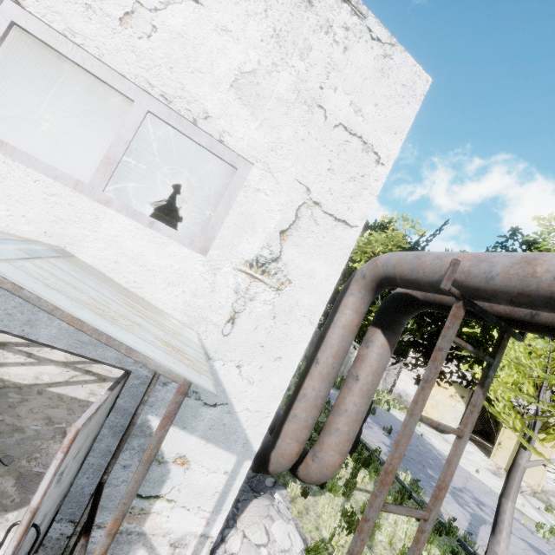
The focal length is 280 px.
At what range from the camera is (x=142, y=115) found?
3080mm

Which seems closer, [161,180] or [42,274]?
[42,274]

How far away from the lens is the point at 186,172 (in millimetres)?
11844

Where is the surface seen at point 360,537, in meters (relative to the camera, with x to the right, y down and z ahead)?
(0.92, 2.89, 3.09)

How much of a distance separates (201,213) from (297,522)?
59.1 ft

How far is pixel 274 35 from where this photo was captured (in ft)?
11.4

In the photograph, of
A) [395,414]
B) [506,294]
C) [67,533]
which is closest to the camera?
[506,294]

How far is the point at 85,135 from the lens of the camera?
13992mm

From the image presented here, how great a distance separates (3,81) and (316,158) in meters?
15.8

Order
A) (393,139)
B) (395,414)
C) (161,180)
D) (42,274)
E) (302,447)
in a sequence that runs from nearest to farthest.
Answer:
(42,274)
(393,139)
(302,447)
(161,180)
(395,414)

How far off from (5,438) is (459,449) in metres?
6.50

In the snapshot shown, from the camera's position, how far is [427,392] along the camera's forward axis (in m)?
3.26

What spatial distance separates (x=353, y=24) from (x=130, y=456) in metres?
6.33

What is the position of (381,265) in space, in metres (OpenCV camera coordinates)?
(1.68, -0.19, 4.45)

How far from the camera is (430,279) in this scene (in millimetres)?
3629

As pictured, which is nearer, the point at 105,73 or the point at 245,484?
the point at 105,73

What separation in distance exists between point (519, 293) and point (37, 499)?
14.5ft

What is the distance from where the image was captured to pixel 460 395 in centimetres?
2236

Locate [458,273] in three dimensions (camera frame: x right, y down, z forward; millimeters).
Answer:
(2129, -46, 3268)

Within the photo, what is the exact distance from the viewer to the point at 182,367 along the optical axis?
201cm

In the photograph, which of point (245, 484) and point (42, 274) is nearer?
point (42, 274)

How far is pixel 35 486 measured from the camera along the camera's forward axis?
373cm

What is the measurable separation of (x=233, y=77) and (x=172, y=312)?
293 cm
